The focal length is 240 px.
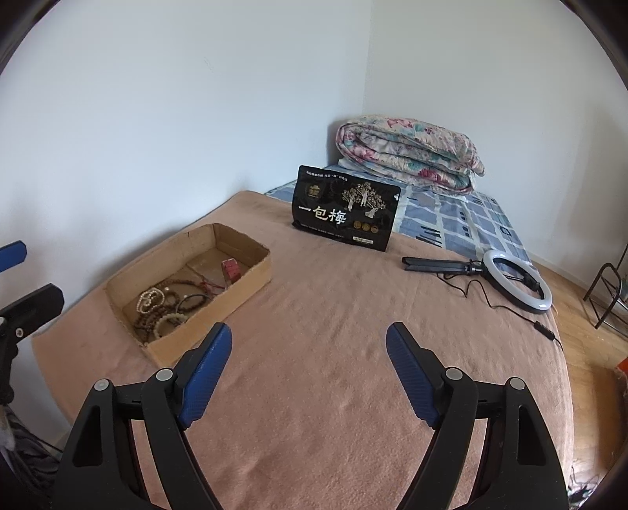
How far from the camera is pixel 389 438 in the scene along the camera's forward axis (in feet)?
0.700

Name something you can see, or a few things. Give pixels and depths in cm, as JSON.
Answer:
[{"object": "blanket", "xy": [334, 314], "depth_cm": 37.5}]

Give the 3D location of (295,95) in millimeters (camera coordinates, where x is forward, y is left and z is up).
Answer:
(761, 51, 625)

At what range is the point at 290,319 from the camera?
360 millimetres

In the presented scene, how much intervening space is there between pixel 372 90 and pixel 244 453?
69.60 inches

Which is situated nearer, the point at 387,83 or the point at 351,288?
the point at 351,288

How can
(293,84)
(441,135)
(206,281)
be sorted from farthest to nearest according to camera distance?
(441,135), (293,84), (206,281)

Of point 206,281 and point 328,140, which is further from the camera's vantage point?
point 328,140

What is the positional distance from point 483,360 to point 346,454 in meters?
0.267

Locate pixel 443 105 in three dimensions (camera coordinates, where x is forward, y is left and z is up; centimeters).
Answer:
(110.3, -84.3, 96.8)

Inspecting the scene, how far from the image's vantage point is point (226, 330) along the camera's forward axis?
4.27 inches

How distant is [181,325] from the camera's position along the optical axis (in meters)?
0.259

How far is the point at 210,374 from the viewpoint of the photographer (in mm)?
86

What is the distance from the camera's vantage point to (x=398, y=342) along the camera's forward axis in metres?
0.100

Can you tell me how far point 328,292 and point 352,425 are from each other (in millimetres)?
231

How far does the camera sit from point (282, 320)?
359 mm

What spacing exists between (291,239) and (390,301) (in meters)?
0.258

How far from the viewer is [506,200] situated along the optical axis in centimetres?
117.0
